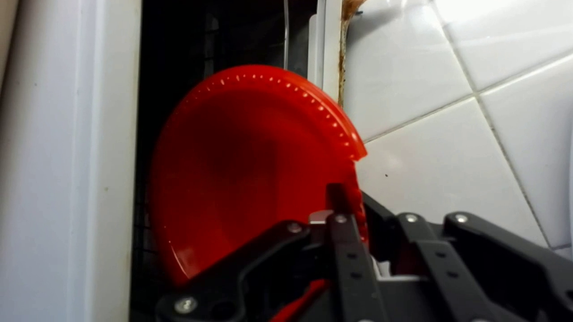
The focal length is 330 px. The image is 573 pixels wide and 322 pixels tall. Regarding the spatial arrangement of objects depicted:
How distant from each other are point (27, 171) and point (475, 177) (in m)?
0.253

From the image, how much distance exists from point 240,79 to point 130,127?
0.072 meters

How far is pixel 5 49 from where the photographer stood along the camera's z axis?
0.436 feet

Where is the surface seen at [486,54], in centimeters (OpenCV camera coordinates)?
(13.7, -7.6, 22.9)

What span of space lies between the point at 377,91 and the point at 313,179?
0.380ft

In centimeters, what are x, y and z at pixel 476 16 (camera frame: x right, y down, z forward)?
(13.3, -10.4, 23.2)

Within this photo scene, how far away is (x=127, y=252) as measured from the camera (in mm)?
118

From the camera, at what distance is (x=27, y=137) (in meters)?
0.128

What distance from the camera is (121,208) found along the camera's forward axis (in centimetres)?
11.6

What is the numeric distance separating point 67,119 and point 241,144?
0.336 feet

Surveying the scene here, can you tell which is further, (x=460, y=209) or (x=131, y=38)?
(x=460, y=209)

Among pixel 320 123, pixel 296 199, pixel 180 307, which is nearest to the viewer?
pixel 180 307

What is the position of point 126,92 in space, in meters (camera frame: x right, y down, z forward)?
(-0.058, -0.025, 0.117)

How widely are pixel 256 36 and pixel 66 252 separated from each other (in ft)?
0.757

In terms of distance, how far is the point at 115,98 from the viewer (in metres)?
0.115

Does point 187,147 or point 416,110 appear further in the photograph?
point 416,110

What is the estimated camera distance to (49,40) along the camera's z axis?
0.123 metres

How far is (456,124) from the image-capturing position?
0.236 m

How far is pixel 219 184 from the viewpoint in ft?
0.714

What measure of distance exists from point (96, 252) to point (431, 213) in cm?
21.6

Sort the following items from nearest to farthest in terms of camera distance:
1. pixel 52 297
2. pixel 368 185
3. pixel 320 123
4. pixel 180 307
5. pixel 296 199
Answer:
1. pixel 180 307
2. pixel 52 297
3. pixel 320 123
4. pixel 296 199
5. pixel 368 185

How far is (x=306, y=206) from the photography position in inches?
7.71

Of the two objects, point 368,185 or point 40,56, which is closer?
point 40,56
